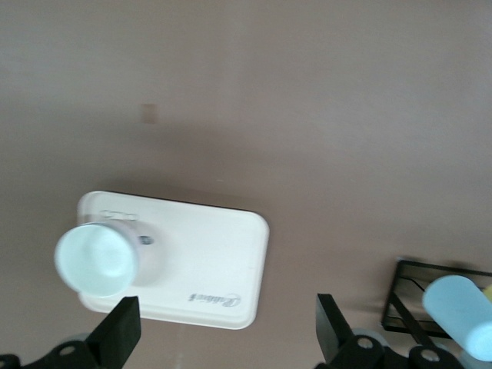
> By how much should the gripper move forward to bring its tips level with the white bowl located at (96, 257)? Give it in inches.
12.6
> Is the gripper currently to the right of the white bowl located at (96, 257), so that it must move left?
Yes.
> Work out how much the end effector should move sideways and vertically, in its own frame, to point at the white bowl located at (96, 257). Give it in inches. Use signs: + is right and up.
[-9.5, -3.2]
